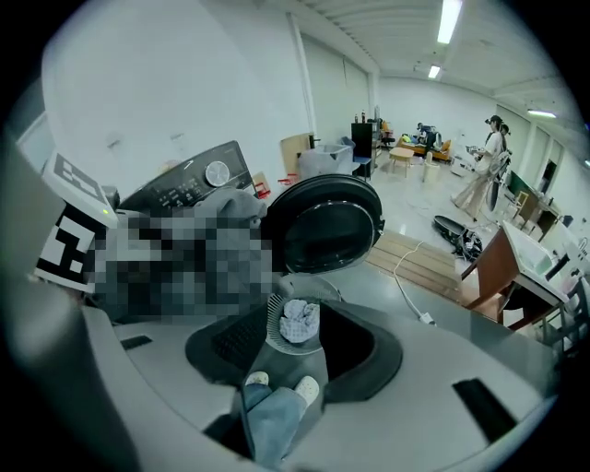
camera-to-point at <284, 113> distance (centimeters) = 123
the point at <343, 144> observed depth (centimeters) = 222
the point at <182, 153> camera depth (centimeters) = 49
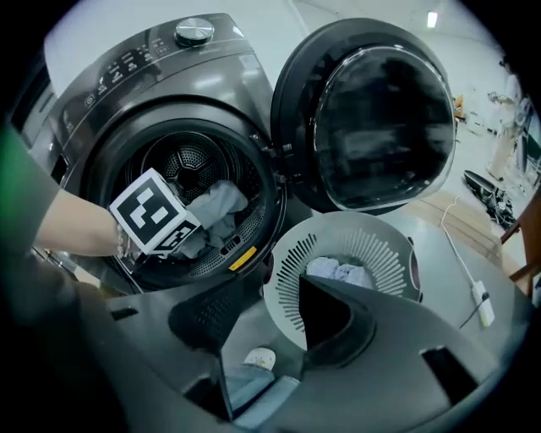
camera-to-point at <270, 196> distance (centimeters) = 34
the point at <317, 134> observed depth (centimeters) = 18
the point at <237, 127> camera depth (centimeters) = 22
